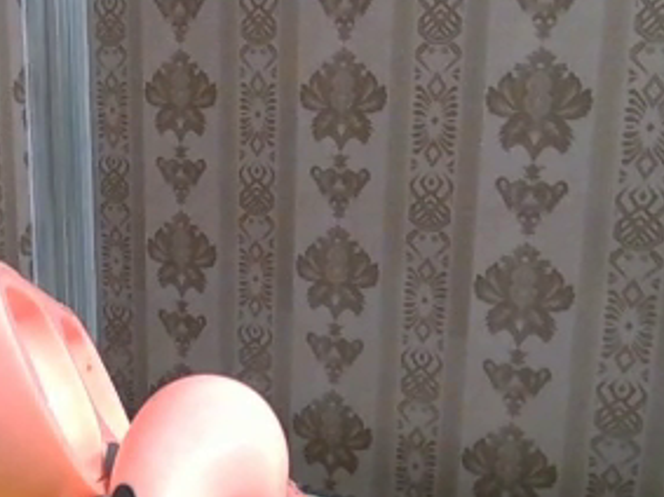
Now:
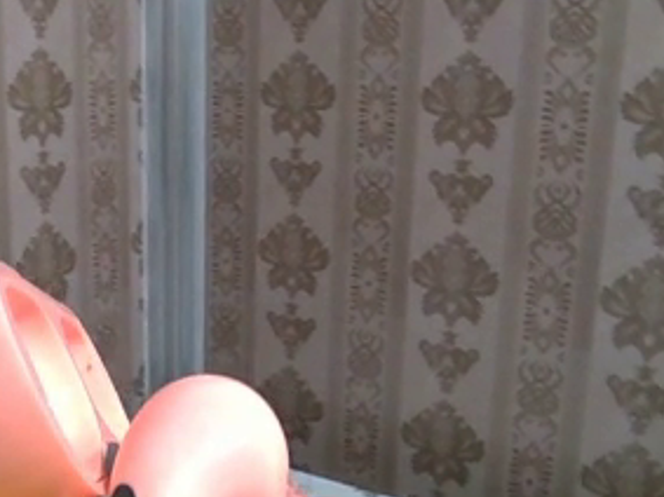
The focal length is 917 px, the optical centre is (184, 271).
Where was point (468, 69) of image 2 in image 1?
[343, 65]
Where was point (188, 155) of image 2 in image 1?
[75, 156]
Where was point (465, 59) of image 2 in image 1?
[340, 56]
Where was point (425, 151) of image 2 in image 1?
[305, 147]
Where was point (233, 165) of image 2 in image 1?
[120, 164]
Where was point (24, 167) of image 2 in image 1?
out of view
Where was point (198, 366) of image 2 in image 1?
hidden
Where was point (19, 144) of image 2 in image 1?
out of view
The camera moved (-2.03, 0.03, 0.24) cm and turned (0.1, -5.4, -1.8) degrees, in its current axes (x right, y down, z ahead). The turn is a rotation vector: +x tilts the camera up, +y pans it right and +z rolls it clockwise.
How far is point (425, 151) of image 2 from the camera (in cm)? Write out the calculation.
Same point in image 1: (305, 147)
Lens distortion: small
Without the rotation = (305, 147) rotated by (-0.1, 5.4, 1.8) degrees = (398, 152)
Shift in x = 398 - 425 = -27 px
Pixels from centre = 398 - 184 = 214 px
Depth = (focal length × move right - pixels from centre × move ahead) / shift = (917 × (-2.03) - 214 × 0.24) / (-27) = (-1861.51 - 51.36) / (-27) = -1912.87 / (-27) = 70.8 cm
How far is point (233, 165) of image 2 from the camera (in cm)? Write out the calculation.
Same point in image 1: (120, 164)
Lens distortion: small
Without the rotation = (120, 164) rotated by (-0.1, 5.4, 1.8) degrees = (210, 165)
Shift in x = 210 - 233 = -23 px
Pixels from centre = 210 - 184 = 26 px
Depth = (focal length × move right - pixels from centre × move ahead) / shift = (917 × (-2.03) - 26 × 0.24) / (-23) = (-1861.51 - 6.24) / (-23) = -1867.75 / (-23) = 81.2 cm
